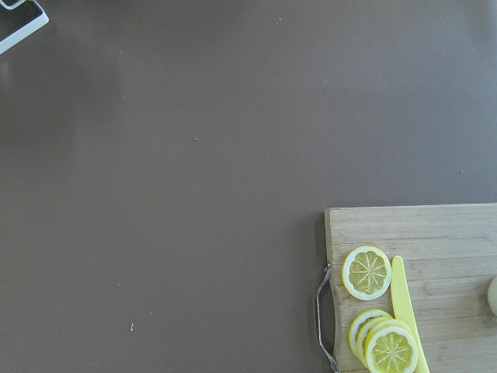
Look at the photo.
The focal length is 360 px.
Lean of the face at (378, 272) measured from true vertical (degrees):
87
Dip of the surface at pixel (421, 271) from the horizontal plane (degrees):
1
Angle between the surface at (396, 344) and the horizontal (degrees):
7
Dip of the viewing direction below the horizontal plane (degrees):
77
